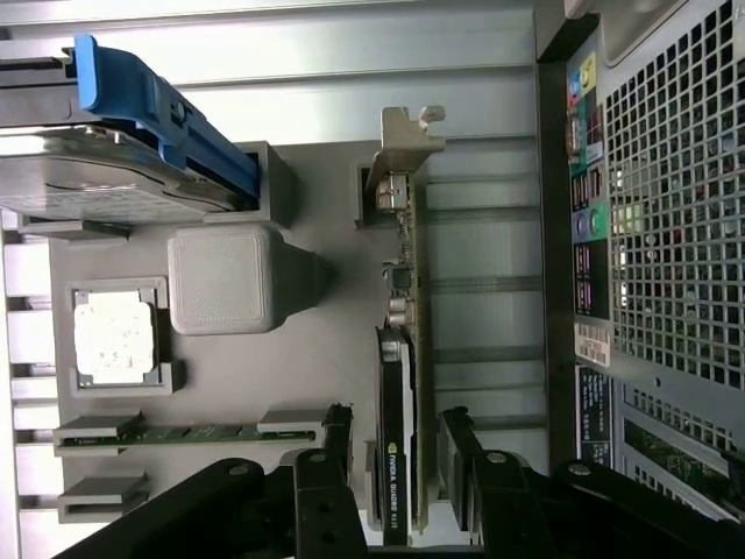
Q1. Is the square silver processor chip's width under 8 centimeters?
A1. Yes.

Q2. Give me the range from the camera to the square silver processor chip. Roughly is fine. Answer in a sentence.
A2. The camera is separated from the square silver processor chip by 25 centimeters.

